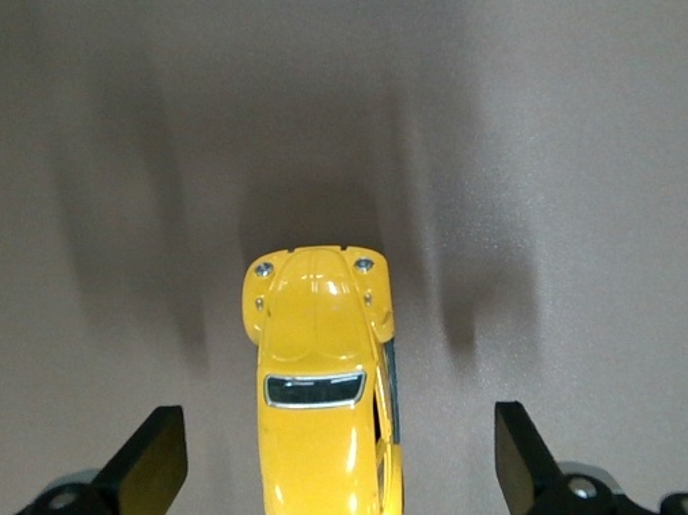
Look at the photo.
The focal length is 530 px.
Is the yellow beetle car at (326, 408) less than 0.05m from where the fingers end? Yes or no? Yes.
